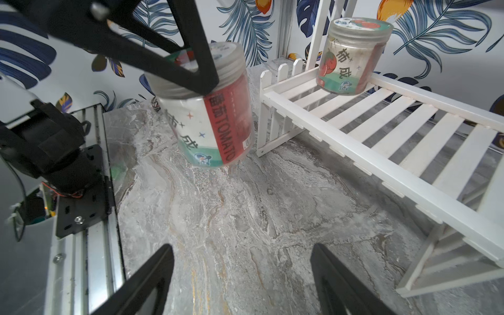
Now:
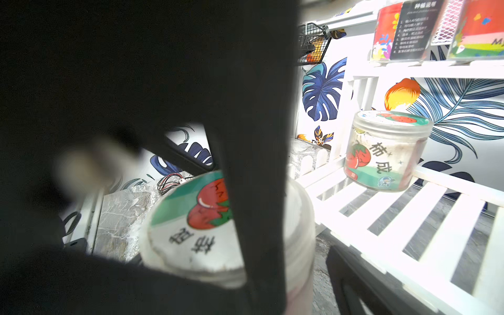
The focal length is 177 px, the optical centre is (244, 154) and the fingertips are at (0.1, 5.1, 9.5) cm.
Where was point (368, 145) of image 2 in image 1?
[336, 52]
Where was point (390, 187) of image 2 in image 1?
[348, 91]
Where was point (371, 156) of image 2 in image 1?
[336, 62]
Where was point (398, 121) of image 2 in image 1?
[364, 27]
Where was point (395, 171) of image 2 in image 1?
[353, 76]
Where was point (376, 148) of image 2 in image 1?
[341, 54]
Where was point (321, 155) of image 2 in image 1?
[297, 64]
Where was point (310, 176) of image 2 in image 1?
[285, 83]
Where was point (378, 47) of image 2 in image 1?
out of view
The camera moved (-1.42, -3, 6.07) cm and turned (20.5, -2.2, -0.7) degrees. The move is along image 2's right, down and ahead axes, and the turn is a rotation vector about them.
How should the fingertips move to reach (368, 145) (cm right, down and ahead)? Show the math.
Same point in image 1: (336, 52)
Lens distortion: small
Without the rotation = (336, 52) rotated by (-20.5, 2.2, 0.7) degrees = (334, 124)
Shift in x = 334 - 368 = -34 px
Pixels from centre = 334 - 244 = 90 px
Depth = (focal length * move right - pixels from centre * move ahead) / shift = (177 * (-1.42) - 90 * 6.07) / (-34) = (-251.34 - 546.3) / (-34) = -797.64 / (-34) = 23.5 cm
Right of the camera: about 16.7 cm
Down from the camera: about -1.0 cm
From the fingertips = (right, down, depth) - fingertips = (16.7, -1.0, 23.5) - (0.1, 5.1, 9.5) = (16.6, -6.1, 14.0) cm
Between the fingers? no
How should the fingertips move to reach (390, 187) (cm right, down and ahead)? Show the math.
Same point in image 1: (348, 91)
Lens distortion: small
Without the rotation = (348, 91) rotated by (-20.5, 2.2, 0.7) degrees = (351, 157)
Shift in x = 351 - 390 = -39 px
Pixels from centre = 351 - 244 = 107 px
Depth = (focal length * move right - pixels from centre * move ahead) / shift = (177 * (-1.42) - 107 * 6.07) / (-39) = (-251.34 - 649.49) / (-39) = -900.83 / (-39) = 23.1 cm
Right of the camera: about 19.2 cm
Down from the camera: about 4.1 cm
From the fingertips = (right, down, depth) - fingertips = (19.2, 4.1, 23.1) - (0.1, 5.1, 9.5) = (19.1, -1.0, 13.6) cm
Between the fingers? no
